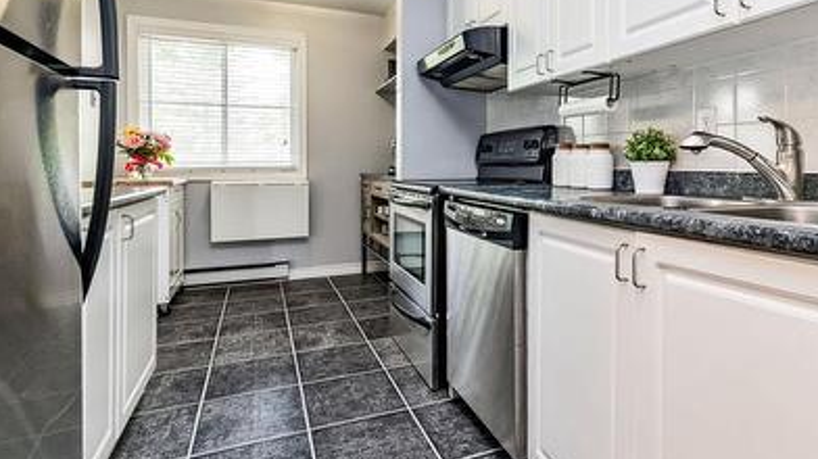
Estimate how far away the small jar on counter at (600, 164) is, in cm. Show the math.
Opposite edges: (600, 142), (600, 190)
Actual size ~ 20.1 cm
Size in pixels = 190 - 142 = 48 px
Focal length ~ 440 px
Depth = focal length * actual size / size in pixels = 440 * 20.1 / 48 = 184.2 cm
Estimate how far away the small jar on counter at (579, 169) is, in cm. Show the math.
Opposite edges: (581, 144), (579, 188)
Actual size ~ 19.1 cm
Size in pixels = sqrt((581 - 579)**2 + (188 - 144)**2) = 44 px
Depth = focal length * actual size / size in pixels = 440 * 19.1 / 44 = 191.0 cm
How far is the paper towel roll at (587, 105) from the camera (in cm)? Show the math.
Opposite edges: (558, 108), (616, 103)
Actual size ~ 24.4 cm
Size in pixels = sqrt((616 - 558)**2 + (108 - 103)**2) = 58 px
Depth = focal length * actual size / size in pixels = 440 * 24.4 / 58 = 185.1 cm
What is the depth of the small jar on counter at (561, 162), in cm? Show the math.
Opposite edges: (563, 143), (561, 187)
Actual size ~ 20.5 cm
Size in pixels = sqrt((563 - 561)**2 + (187 - 143)**2) = 44 px
Depth = focal length * actual size / size in pixels = 440 * 20.5 / 44 = 205.0 cm
